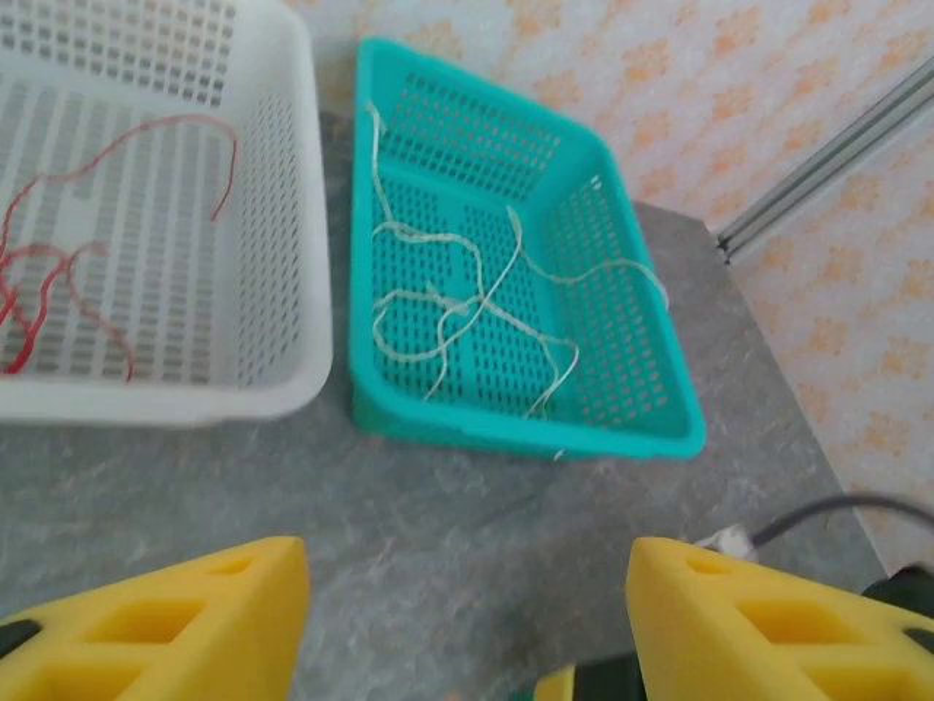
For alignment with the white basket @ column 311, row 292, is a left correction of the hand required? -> Yes.
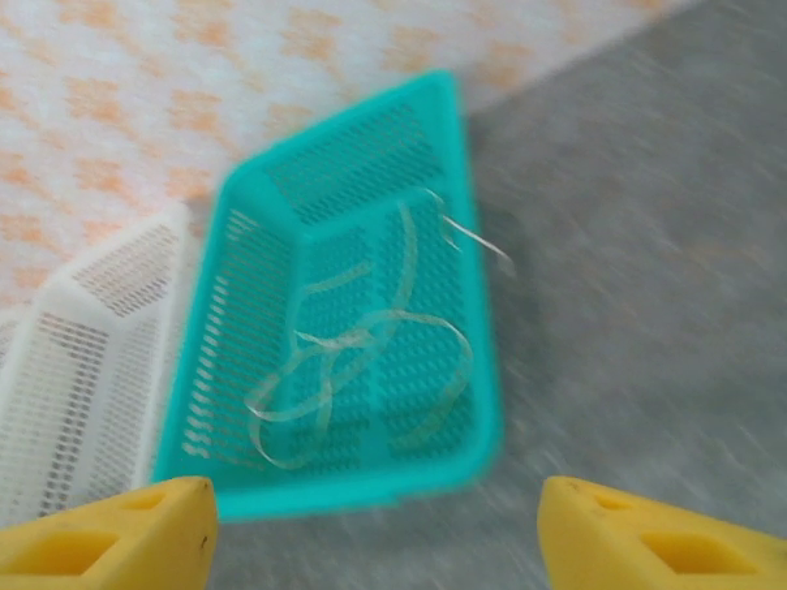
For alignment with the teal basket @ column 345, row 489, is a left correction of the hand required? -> Yes.
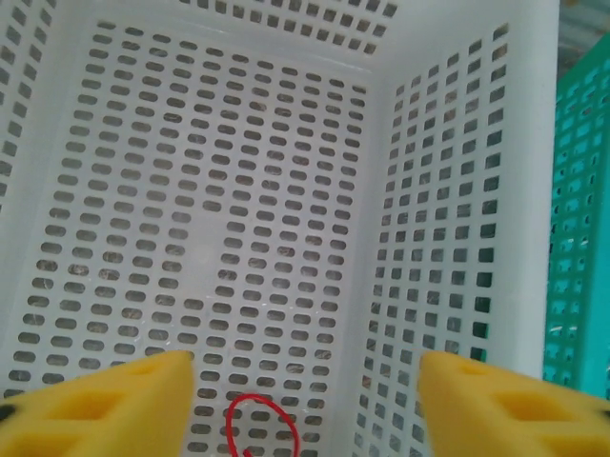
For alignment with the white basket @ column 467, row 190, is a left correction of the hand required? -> No.
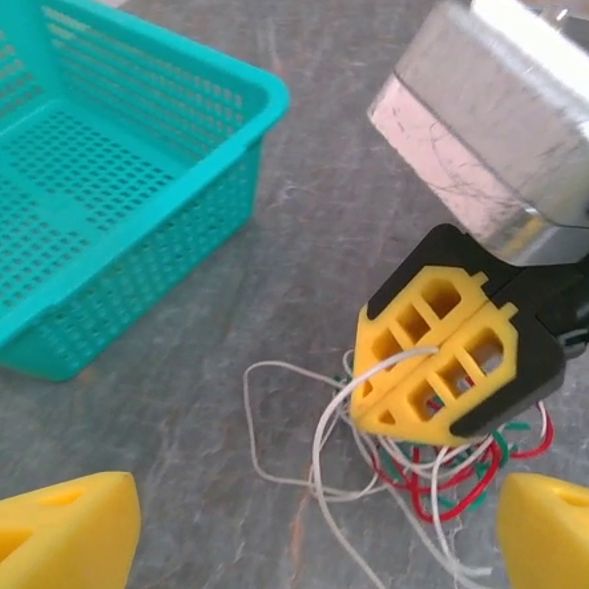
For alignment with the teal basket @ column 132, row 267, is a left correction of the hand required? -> Yes.
